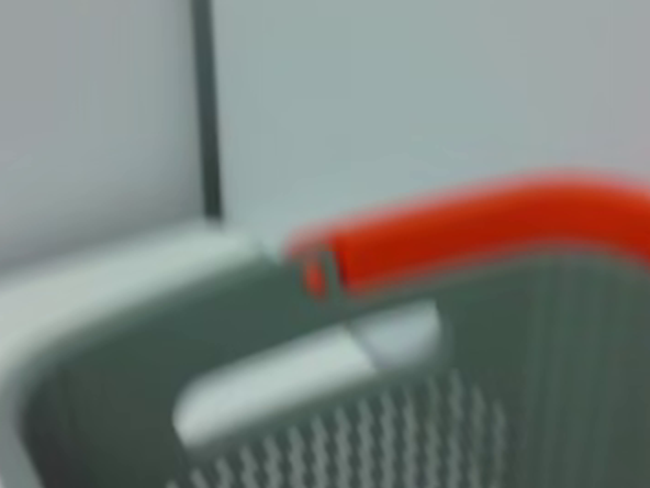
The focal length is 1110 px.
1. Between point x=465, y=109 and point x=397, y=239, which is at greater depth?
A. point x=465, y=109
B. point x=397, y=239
A.
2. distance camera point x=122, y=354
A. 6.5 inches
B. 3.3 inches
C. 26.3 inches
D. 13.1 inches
D.
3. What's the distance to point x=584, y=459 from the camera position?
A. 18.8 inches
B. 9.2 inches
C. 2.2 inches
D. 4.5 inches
A.
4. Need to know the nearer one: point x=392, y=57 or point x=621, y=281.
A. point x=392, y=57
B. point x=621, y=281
B.
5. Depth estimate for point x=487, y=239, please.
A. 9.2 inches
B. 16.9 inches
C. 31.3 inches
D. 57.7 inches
B.
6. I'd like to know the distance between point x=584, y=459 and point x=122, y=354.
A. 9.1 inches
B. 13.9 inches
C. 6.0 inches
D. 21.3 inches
A.
